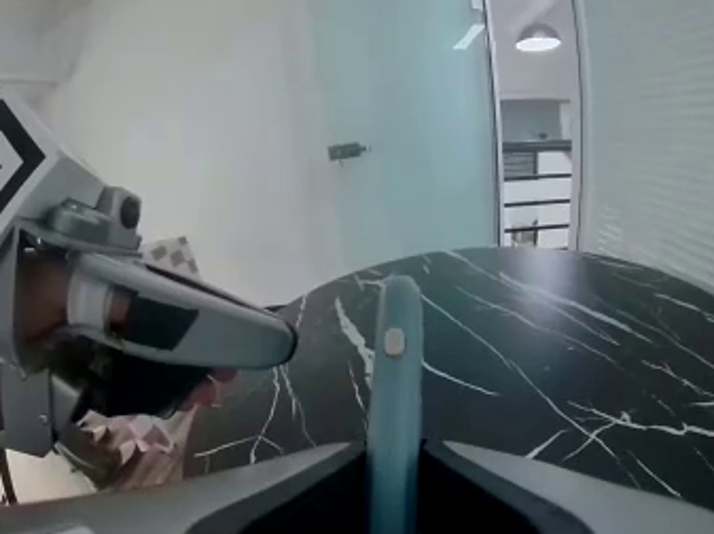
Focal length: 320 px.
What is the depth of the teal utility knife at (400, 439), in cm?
10.3
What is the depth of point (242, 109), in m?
1.564
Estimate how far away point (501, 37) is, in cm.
254.2
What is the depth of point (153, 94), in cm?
147.9
